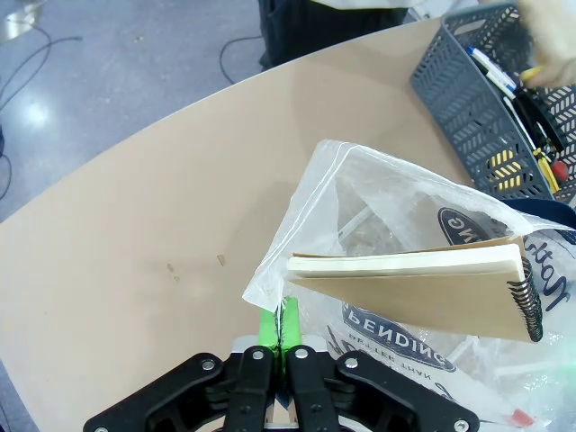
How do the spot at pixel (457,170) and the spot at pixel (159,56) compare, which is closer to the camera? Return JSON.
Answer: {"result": "spot at pixel (457,170)"}
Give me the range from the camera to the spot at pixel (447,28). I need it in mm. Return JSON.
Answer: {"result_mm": 266}
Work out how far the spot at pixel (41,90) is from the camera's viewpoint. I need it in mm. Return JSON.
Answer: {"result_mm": 1339}
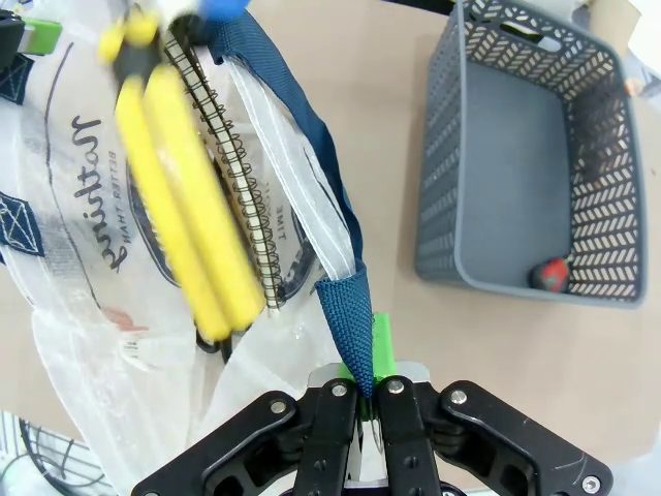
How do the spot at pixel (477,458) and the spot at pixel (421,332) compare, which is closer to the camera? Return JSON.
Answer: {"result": "spot at pixel (477,458)"}
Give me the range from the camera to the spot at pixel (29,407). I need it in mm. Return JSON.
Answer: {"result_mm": 297}
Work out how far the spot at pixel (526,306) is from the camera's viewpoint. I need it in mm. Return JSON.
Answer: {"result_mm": 388}
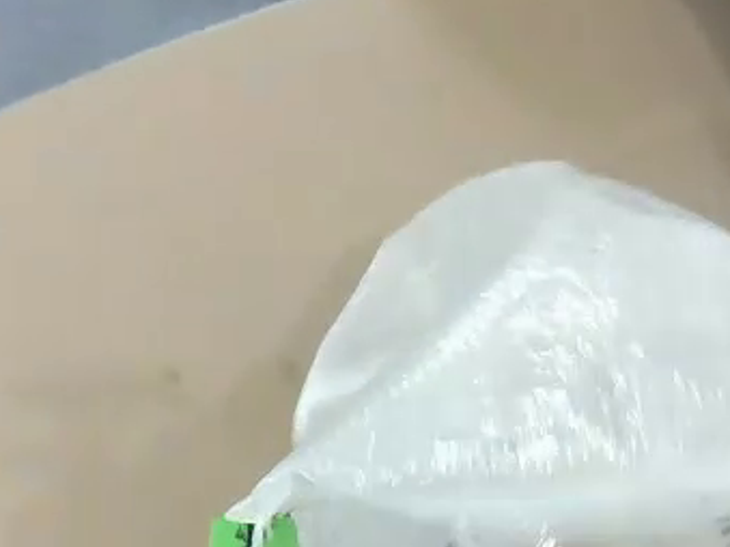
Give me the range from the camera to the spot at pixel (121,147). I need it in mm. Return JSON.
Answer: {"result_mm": 393}
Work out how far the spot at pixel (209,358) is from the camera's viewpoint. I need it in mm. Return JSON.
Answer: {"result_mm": 374}
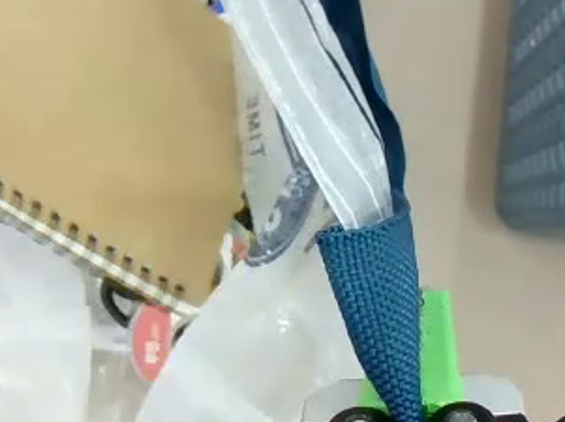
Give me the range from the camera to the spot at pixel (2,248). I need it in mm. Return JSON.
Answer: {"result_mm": 346}
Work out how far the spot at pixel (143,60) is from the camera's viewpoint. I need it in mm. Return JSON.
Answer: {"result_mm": 279}
